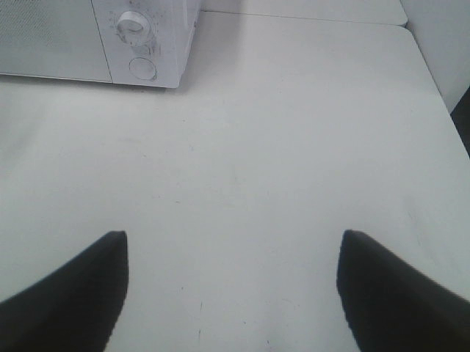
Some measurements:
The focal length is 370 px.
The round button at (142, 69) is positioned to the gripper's left.
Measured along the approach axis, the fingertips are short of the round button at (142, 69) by 41 cm.
